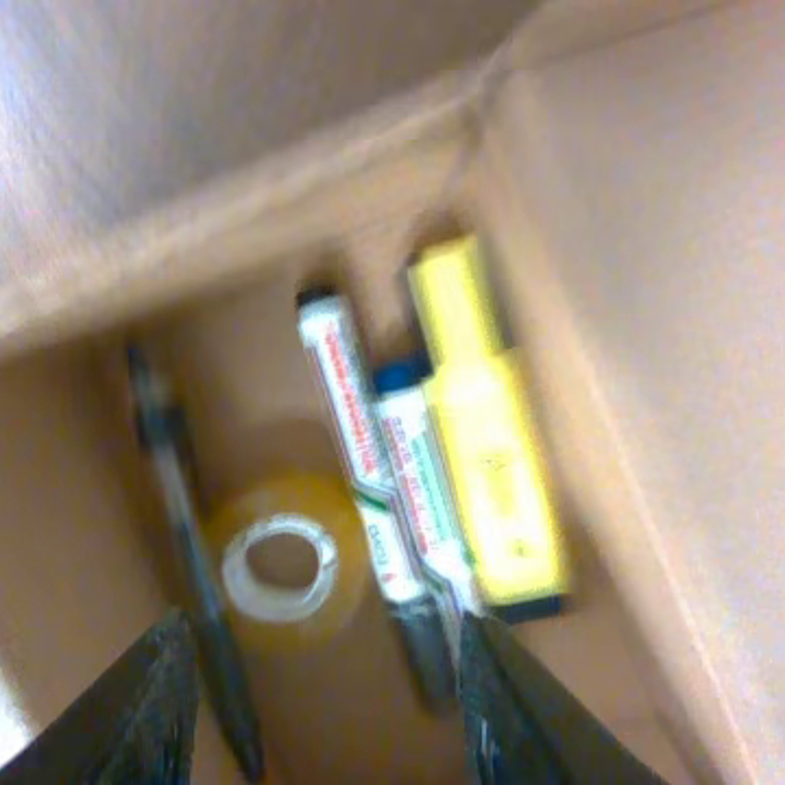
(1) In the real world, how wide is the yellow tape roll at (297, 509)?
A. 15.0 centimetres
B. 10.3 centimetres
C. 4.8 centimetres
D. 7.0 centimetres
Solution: C. 4.8 centimetres
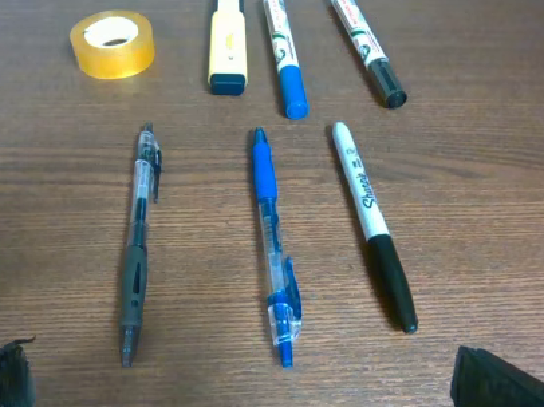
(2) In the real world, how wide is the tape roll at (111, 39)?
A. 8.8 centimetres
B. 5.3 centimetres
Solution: B. 5.3 centimetres
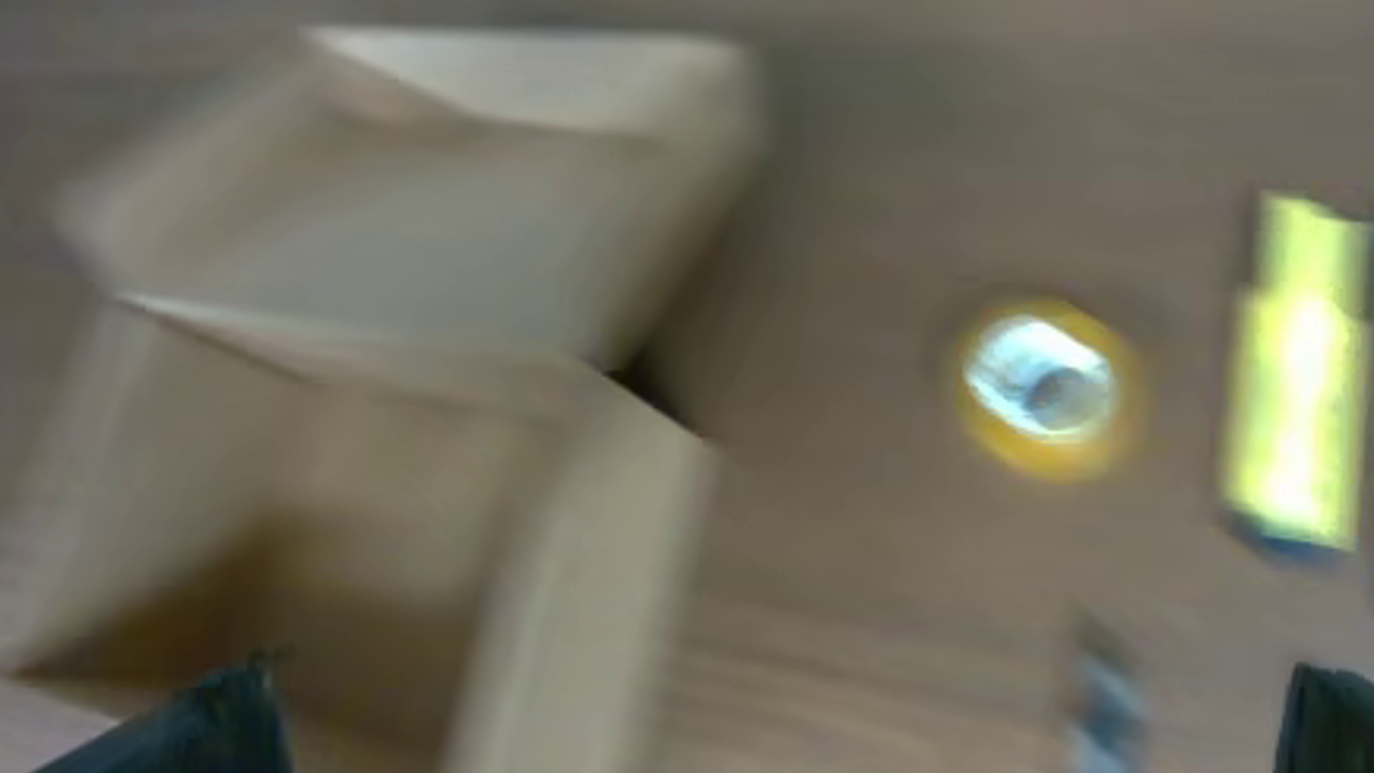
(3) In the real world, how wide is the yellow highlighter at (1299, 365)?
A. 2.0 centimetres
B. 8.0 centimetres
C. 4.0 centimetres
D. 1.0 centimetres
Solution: C. 4.0 centimetres
